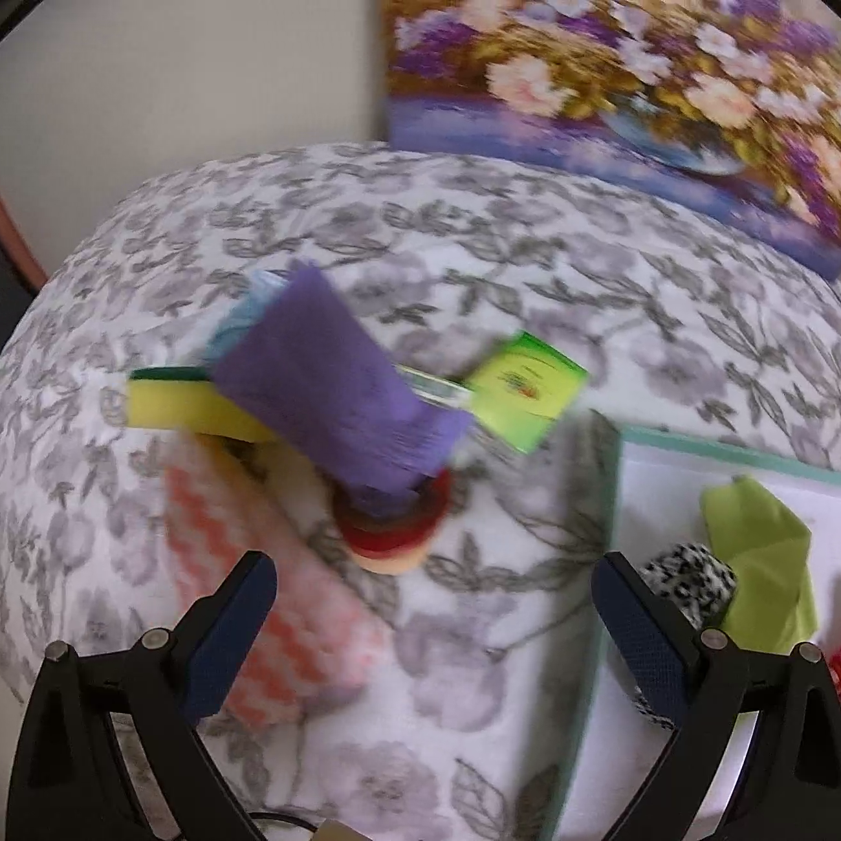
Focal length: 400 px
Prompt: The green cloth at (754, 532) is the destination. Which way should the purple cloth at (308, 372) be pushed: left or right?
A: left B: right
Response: B

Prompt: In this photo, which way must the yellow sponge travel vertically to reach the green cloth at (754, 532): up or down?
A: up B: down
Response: B

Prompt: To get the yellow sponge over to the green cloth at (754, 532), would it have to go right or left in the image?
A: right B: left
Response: A

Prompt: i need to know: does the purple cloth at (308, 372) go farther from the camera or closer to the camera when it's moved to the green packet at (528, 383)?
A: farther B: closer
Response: A

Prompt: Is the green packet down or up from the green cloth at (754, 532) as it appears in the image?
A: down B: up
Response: B

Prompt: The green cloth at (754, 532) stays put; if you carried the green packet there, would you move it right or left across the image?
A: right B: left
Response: A

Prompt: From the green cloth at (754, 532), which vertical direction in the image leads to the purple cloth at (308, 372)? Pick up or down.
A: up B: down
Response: A

